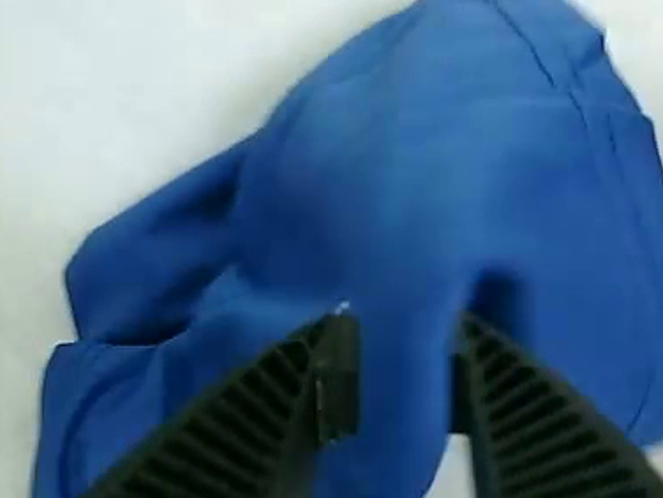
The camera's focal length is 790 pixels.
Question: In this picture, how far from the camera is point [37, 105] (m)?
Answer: Its depth is about 0.317 metres.

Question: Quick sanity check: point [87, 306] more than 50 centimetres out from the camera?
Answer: no

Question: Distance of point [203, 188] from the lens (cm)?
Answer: That's 28.6 centimetres.

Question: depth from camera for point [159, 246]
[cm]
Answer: Somewhere near 28.4 centimetres.

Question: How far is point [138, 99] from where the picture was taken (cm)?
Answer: I'd say 30.8 centimetres.

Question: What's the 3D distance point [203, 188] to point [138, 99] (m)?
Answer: I get 0.050 metres.

